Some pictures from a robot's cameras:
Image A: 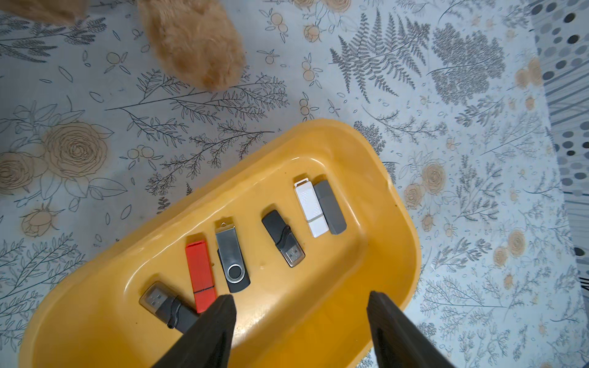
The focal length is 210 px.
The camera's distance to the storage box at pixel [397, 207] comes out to 0.174 meters.
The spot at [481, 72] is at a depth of 0.298 meters.
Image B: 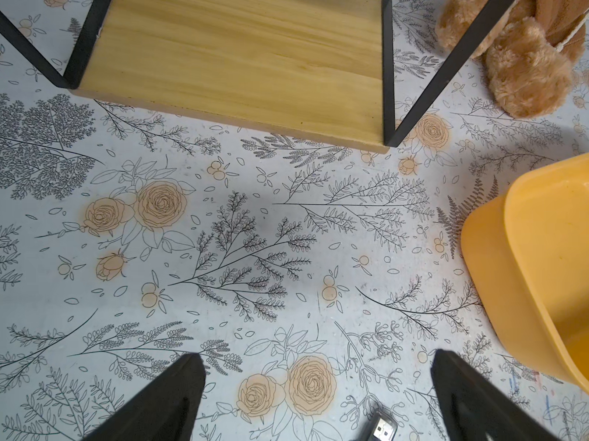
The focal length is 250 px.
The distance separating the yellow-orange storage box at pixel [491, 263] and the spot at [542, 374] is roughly 0.121 meters.
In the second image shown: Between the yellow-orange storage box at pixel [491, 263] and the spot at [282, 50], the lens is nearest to the yellow-orange storage box at pixel [491, 263].
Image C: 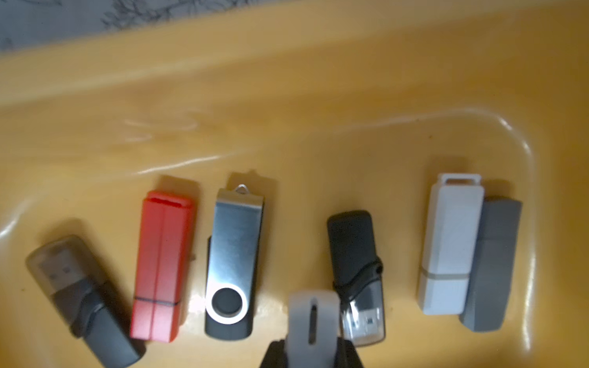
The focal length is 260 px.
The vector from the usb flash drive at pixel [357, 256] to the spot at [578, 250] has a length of 0.083 meters.
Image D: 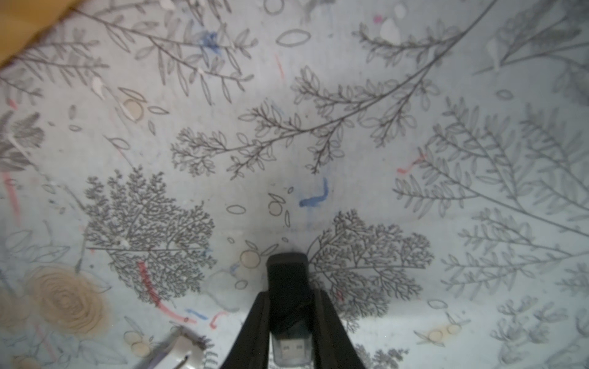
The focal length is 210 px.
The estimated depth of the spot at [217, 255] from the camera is 0.093 meters.
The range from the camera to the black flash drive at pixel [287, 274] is 0.084 meters.
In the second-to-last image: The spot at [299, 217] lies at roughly 0.106 meters from the camera.
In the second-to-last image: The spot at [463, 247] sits 0.099 meters from the camera.
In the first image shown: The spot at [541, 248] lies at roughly 0.332 meters from the camera.
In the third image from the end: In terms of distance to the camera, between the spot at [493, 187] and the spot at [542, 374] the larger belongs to the spot at [493, 187].
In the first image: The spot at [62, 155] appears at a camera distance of 0.158 meters.
